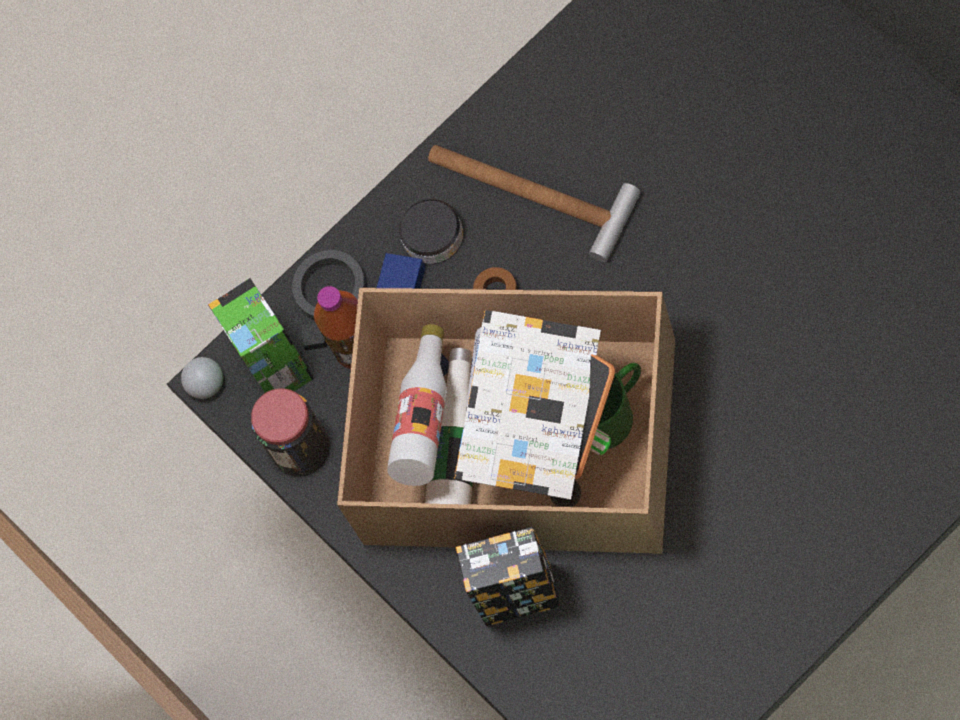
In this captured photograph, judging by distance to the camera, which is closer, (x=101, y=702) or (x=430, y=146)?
(x=430, y=146)

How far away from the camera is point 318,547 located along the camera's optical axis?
4876mm

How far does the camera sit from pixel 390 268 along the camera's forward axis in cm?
405.4

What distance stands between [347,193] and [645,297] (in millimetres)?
1357

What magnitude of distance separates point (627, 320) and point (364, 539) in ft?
1.486

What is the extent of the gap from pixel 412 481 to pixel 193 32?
1.664 metres

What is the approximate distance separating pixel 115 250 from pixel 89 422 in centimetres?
31.6

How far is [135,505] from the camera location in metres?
4.956

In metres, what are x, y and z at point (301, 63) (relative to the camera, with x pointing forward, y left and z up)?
(5.205, 0.313, 0.521)

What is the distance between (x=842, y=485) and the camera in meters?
3.871

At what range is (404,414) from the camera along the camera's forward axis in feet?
12.603

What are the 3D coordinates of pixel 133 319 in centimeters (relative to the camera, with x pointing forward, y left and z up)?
(508.0, 59.4, 6.9)

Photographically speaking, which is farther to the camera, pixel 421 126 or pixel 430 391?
pixel 421 126

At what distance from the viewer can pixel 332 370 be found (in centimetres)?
404.7

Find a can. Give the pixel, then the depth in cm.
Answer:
[431, 231], 405.9 cm

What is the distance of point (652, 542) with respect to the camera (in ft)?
12.584

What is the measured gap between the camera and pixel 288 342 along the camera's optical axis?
12.842 feet

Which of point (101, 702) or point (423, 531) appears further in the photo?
point (101, 702)
